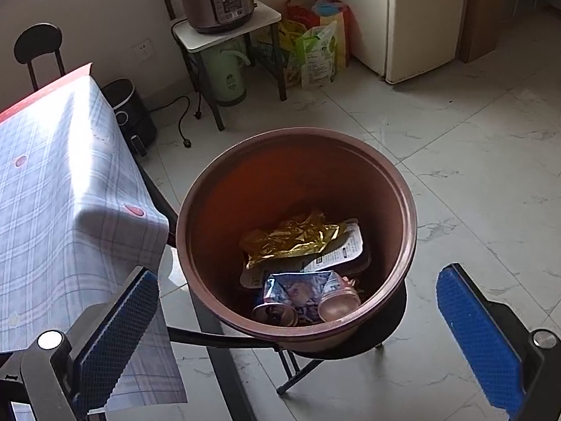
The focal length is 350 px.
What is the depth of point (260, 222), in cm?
50.1
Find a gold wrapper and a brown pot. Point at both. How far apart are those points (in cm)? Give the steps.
Gold wrapper: at (297, 237), depth ≈ 48.3 cm
Brown pot: at (275, 176), depth ≈ 47.0 cm
Offset in the image plane ≈ 9.1 cm
Depth offset = 48.3 − 47.0 = 1.3 cm
Total distance = √(offset in the image plane² + depth offset²) = √(9.1² + 1.3²) = 9.2 cm
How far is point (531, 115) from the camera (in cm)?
136.2
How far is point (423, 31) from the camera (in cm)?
139.3
